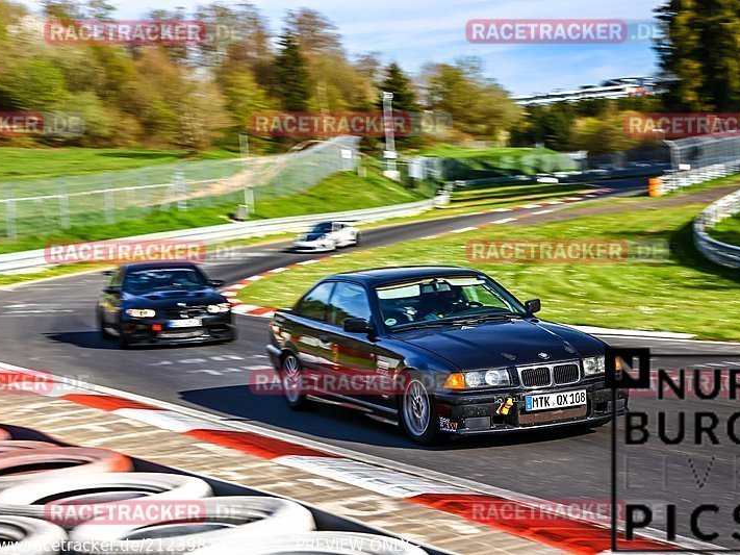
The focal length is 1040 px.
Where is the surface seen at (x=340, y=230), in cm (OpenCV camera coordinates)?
(-112, -179, 3989)

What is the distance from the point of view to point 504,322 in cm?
909

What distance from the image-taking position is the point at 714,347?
1518 centimetres

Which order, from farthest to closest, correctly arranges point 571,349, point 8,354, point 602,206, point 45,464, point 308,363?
point 602,206 > point 8,354 > point 308,363 > point 571,349 > point 45,464

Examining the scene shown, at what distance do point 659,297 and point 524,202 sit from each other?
117 feet

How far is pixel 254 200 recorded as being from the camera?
179 ft

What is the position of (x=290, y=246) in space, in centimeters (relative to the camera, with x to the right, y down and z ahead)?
(-317, -125, 4164)

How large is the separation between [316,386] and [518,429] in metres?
2.59

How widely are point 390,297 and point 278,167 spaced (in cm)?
4947

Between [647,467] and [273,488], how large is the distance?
2679 millimetres

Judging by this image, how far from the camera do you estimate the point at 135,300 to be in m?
16.5

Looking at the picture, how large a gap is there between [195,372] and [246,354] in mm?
1814

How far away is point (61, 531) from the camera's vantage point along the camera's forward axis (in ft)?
16.2

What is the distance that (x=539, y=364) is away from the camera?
8164mm

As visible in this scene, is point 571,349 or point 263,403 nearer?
point 571,349

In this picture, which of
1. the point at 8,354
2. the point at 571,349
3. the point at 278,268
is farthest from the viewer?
the point at 278,268

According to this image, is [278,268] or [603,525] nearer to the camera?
[603,525]

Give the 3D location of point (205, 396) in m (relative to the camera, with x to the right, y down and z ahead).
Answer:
(-1.85, 1.34, 11.69)

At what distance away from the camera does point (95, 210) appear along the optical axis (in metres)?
43.1

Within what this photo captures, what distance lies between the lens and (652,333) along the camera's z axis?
1728 centimetres

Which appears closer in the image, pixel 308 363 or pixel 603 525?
pixel 603 525

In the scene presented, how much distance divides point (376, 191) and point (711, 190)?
21.2 metres

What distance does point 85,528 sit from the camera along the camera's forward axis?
16.3ft
